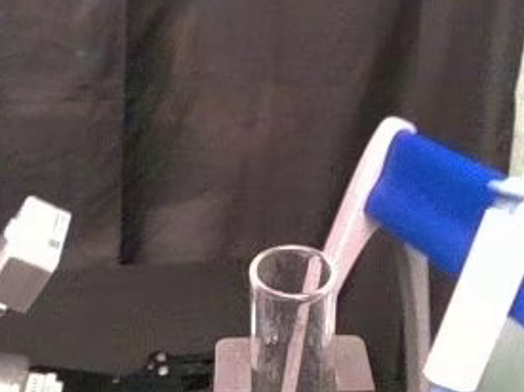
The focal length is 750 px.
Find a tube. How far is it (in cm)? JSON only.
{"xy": [292, 276], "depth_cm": 14.1}
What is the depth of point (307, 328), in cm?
13.2
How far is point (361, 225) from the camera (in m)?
0.571
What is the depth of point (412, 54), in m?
0.927
